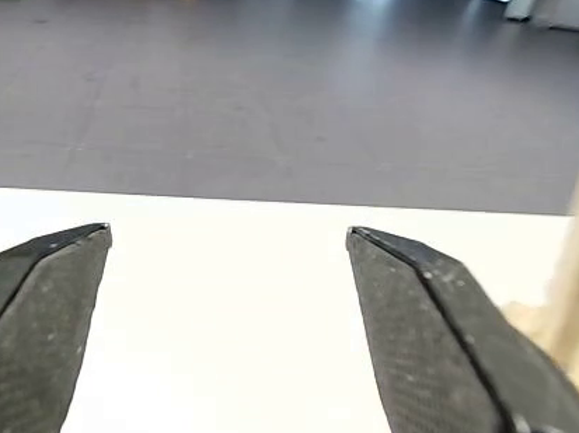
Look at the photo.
Taking depth into account, the point at <400, 254> and the point at <198, 320> are 11.3 inches apart.
The point at <352, 234> appears at a camera distance of 3.9 inches.
The point at <400, 254> is at a depth of 3.1 inches.
The camera sees the point at <73, 238> at a depth of 3.1 inches.
